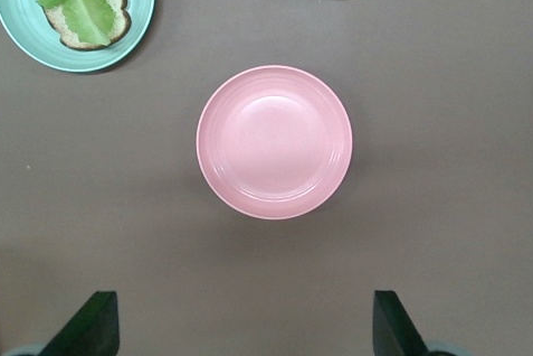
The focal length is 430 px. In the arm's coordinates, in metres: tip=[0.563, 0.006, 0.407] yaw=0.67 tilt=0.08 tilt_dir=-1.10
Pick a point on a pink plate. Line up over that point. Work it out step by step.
Pink plate: at (274, 137)
Spot straight below the gripper: (271, 133)
Error right in the picture ≈ 0.004 m
Error up in the picture ≈ -0.005 m
Picture right, in the arm's axes = (cos(yaw), sin(yaw)) = (cos(0.67), sin(0.67)) = (0.784, 0.621)
Picture up, in the arm's axes = (-sin(yaw), cos(yaw)) = (-0.621, 0.784)
Move = error right · picture right + error up · picture up = 0.004 · (0.784, 0.621) + (-0.005) · (-0.621, 0.784) = (0.006, -0.001) m
Goal = tip + move = (0.563, 0.006) + (0.006, -0.001) = (0.569, 0.005) m
Distance to move = √(0.006² + (-0.001)²) = 0.006 m
Lined up before the move (within 0.02 m)? 0.006 < 0.02, so yes
